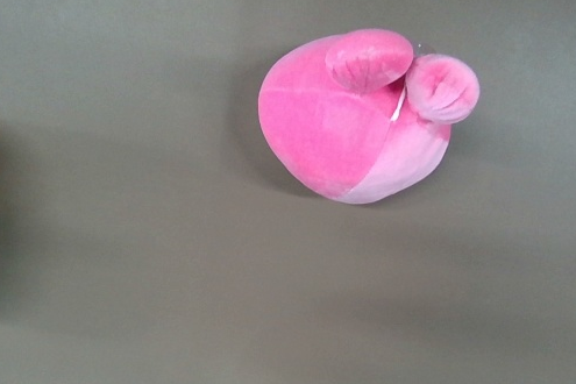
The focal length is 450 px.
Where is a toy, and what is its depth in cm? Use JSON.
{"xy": [358, 114], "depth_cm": 35.8}
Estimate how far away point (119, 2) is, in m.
0.461
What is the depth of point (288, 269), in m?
0.563
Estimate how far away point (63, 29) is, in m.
0.468
